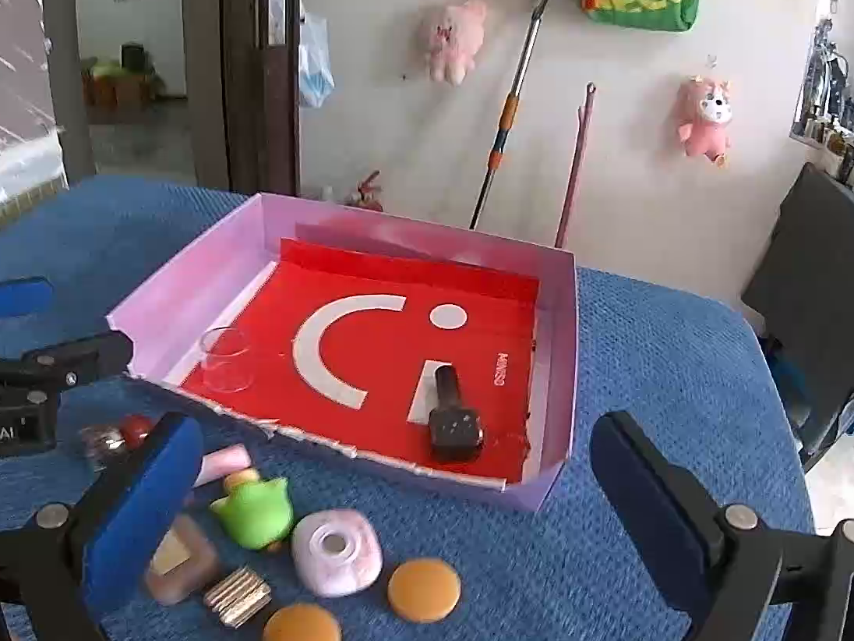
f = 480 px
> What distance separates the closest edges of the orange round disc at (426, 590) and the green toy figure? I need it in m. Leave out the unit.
0.06
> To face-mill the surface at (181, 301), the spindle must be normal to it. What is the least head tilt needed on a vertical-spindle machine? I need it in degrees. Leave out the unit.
85
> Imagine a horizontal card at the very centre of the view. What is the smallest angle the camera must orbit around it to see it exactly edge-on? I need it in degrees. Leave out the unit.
39
